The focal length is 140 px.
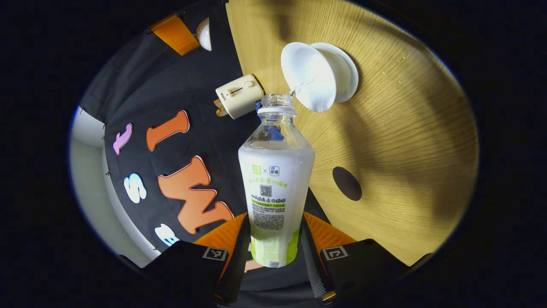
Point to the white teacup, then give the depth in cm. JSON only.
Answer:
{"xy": [310, 81], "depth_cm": 11.5}

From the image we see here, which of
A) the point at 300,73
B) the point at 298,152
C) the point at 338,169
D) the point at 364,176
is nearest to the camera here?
the point at 298,152

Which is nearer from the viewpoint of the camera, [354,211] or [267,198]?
[267,198]

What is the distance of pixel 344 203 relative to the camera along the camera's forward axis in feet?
1.07

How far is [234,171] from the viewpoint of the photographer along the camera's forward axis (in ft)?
1.78

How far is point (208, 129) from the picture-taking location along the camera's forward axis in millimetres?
557

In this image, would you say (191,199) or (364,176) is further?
(191,199)

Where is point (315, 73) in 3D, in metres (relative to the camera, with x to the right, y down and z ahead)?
(0.041, -0.090, 0.104)

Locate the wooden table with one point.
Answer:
(406, 141)

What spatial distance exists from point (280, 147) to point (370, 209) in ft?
0.86

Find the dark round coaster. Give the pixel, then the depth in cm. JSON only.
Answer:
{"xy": [347, 183], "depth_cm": 25.8}

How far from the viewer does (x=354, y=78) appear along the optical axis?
0.09 meters

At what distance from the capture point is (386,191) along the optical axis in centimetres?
14.4

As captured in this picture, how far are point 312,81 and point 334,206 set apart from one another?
46.8cm

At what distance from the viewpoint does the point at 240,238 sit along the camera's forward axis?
8.6 centimetres

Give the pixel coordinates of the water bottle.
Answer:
(275, 188)

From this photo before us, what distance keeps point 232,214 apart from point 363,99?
0.58m

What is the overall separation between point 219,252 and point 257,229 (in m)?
0.05

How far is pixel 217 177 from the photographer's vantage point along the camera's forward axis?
0.52 meters

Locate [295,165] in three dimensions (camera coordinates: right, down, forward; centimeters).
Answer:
(1.4, 0.6, 8.2)

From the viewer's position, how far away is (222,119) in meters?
0.57
